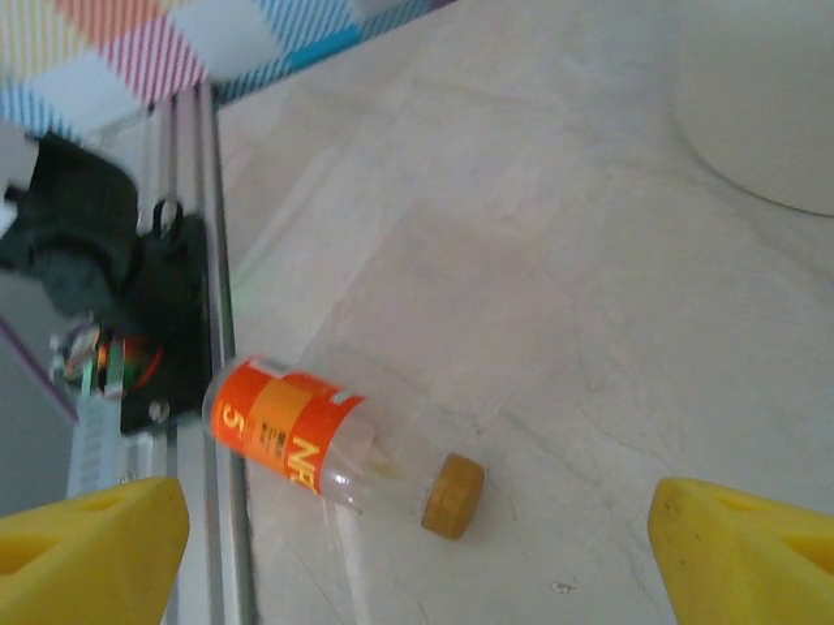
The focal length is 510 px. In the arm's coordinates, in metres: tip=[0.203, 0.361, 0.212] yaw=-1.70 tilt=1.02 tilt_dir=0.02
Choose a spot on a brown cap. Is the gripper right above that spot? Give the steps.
Brown cap: pixel (459, 485)
Spot straight below the gripper: (516, 579)
Gap right in the image: about -0.019 m
Gap up in the image: about 0.039 m
Image right, in the arm's axes = (cos(yaw), sin(yaw)) = (cos(-1.70), sin(-1.70)) = (-0.129, -0.992)
Image up, in the arm's axes = (-sin(yaw), cos(yaw)) = (0.992, -0.129)
Move = gap right * image right + gap up * image up = -0.019 * (-0.129, -0.992) + 0.039 * (0.992, -0.129) = (0.041, 0.014) m
Target = tip + move = (0.203, 0.361) + (0.041, 0.014) = (0.244, 0.375) m
Length of the move = sqrt(0.041^2 + 0.014^2) = 0.043 m
Lined up (within 0.02 m)? 0.043 >= 0.02, so no
